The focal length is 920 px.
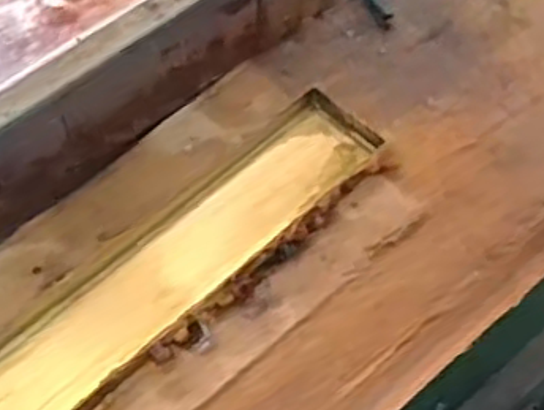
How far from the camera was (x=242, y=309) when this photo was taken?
472 millimetres

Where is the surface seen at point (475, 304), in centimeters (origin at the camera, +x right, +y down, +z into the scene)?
(10.6, 5.2, 48.6)

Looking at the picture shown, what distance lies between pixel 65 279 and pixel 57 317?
2.0 cm

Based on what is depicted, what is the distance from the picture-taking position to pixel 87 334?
0.468 m

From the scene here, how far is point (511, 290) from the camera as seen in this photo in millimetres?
498

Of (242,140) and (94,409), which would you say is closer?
(94,409)

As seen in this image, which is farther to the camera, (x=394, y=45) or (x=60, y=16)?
(x=394, y=45)

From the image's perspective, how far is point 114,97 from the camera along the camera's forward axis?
48.2cm

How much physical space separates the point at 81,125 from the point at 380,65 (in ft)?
0.615

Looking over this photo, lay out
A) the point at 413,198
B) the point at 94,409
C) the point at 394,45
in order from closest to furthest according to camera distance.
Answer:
the point at 94,409
the point at 413,198
the point at 394,45

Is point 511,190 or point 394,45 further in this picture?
point 394,45

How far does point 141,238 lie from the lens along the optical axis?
19.31 inches

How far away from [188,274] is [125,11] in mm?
141

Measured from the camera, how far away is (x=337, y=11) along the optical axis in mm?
579

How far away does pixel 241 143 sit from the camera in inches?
20.07

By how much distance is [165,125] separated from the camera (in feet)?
1.745

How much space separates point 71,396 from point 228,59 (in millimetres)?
204

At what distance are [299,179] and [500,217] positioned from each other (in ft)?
0.360

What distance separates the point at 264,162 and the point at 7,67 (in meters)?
0.146

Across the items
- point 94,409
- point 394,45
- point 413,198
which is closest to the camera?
point 94,409

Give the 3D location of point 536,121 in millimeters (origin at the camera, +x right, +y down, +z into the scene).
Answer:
(151, -48, 527)

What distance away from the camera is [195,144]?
1.707 ft

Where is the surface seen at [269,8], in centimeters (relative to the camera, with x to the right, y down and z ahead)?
(-0.1, -11.2, 52.1)
